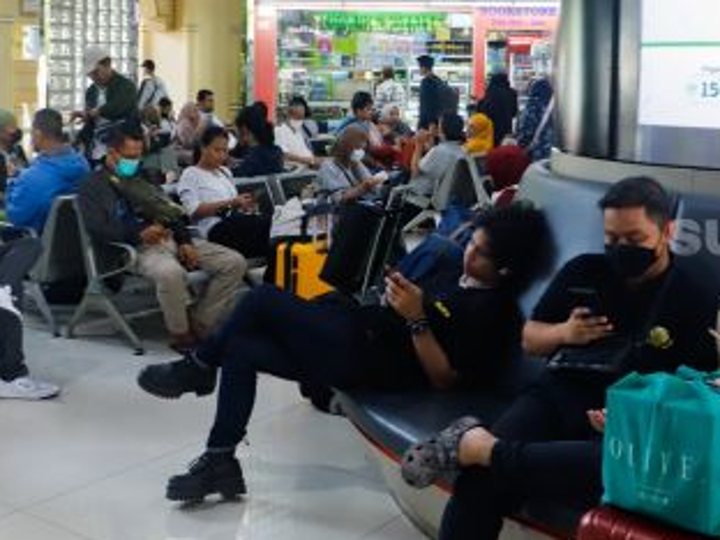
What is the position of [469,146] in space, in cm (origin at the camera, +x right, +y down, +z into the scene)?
(90, -102, 1054)

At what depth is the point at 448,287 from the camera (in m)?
4.42

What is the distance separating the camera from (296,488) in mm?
4674

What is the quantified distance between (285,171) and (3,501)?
218 inches

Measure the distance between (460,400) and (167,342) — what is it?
3.18 meters

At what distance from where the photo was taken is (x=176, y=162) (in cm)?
1120

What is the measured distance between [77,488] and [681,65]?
2544 millimetres

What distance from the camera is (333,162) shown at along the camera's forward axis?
924 cm

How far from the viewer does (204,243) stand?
273 inches

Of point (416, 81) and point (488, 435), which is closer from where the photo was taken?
point (488, 435)

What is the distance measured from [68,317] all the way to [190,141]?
523 cm

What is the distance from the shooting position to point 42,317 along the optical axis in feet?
24.1

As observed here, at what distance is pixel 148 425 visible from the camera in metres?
5.39

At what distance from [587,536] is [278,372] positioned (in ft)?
5.65

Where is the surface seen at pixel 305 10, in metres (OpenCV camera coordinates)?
(-0.68, -3.26, 15.90)

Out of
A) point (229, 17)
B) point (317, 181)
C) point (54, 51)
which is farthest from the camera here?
point (229, 17)

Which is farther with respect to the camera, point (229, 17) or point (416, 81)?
point (229, 17)

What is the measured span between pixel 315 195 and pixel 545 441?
5.55 meters

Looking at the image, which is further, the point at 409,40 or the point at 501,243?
the point at 409,40

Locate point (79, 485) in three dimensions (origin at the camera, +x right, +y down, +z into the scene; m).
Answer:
(-1.02, 0.78, 4.60)

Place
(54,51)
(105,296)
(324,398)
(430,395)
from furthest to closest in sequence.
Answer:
(54,51)
(105,296)
(324,398)
(430,395)

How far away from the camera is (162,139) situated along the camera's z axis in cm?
1192

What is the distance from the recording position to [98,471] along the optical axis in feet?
15.6
